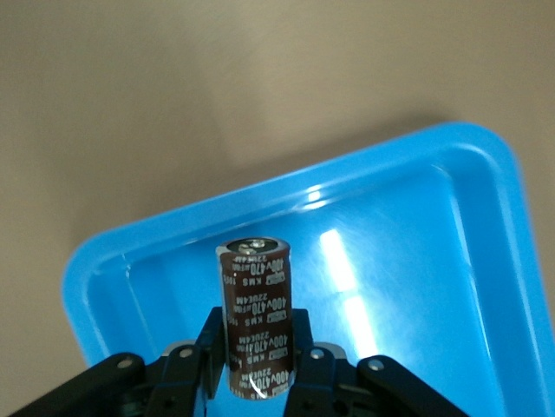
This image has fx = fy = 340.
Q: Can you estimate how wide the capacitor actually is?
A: 3 cm
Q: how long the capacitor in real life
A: 6 cm
